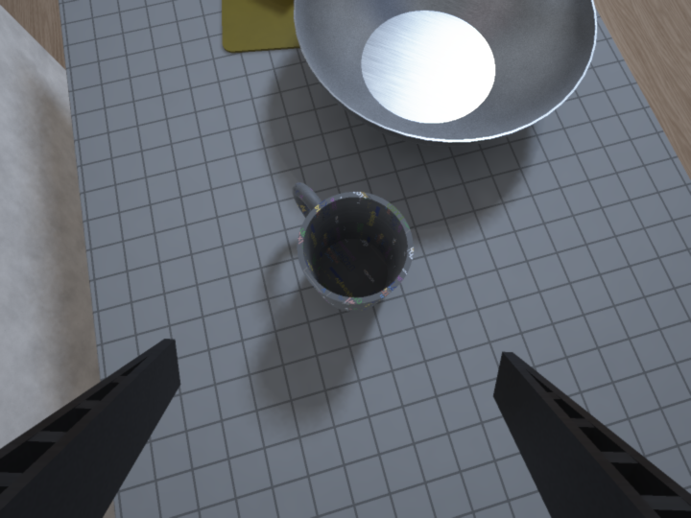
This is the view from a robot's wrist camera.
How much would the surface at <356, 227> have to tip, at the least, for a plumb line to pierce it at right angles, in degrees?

87

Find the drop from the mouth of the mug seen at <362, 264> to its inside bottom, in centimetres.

8

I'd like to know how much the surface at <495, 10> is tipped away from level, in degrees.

37

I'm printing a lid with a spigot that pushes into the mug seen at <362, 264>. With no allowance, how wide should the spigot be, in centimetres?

7

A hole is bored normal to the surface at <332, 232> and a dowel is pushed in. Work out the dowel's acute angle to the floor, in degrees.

3

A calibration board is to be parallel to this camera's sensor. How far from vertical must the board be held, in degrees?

76

